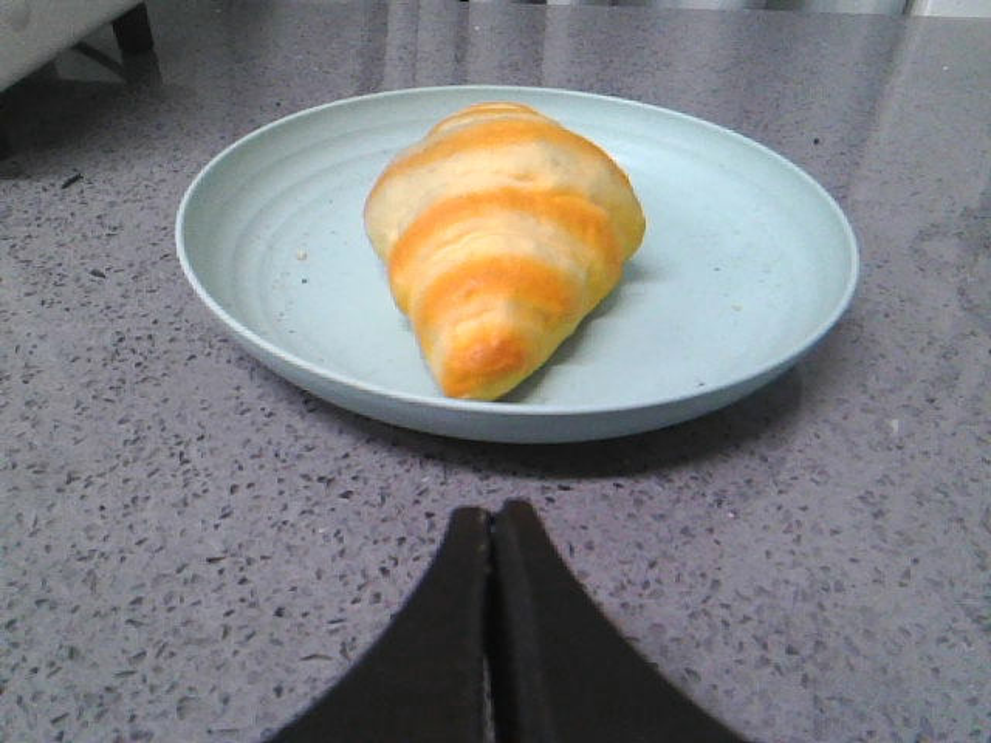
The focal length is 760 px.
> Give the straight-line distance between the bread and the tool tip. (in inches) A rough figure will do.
About 4 inches.
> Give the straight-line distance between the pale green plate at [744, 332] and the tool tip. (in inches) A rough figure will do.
About 5 inches.
